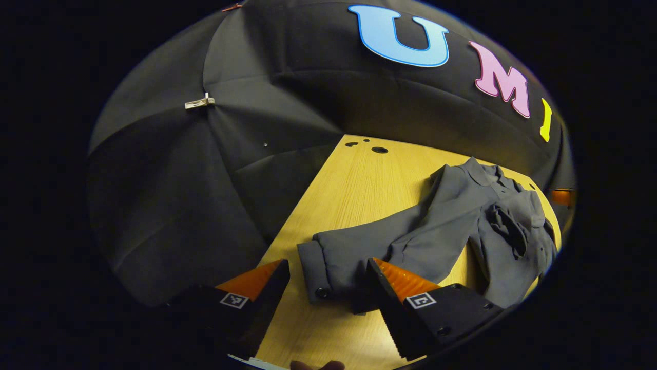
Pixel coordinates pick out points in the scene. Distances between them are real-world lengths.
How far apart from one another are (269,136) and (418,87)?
516 mm

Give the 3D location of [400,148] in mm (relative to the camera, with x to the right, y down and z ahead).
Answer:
(248, -157, 502)

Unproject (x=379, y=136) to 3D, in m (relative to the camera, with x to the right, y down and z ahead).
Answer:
(0.195, -0.220, 0.564)

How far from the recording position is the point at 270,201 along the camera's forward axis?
0.60 metres

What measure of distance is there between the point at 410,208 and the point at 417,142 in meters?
0.41

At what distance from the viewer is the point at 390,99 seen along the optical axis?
0.42 meters

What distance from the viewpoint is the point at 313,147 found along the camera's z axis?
1.906ft

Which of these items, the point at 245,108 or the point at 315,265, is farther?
the point at 245,108

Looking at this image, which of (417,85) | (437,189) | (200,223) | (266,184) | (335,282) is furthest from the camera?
(266,184)

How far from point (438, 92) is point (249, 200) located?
77.0 cm

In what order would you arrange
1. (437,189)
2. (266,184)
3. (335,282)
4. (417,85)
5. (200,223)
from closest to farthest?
(335,282)
(437,189)
(417,85)
(200,223)
(266,184)

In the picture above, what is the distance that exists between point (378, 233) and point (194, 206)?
50.8 centimetres

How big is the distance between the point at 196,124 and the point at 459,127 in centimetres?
85.0

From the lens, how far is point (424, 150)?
1.632 ft

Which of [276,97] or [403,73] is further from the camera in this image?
[276,97]

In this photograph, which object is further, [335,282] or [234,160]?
[234,160]

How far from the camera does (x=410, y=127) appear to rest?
490 mm

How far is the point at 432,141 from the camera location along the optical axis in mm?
500

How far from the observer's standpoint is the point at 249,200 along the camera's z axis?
54.6 cm

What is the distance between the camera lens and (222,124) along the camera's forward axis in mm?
392

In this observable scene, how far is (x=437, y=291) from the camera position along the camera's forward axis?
63mm

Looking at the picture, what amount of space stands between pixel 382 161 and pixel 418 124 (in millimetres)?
243

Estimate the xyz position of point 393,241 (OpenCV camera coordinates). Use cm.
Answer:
(8.9, 7.9, 19.6)
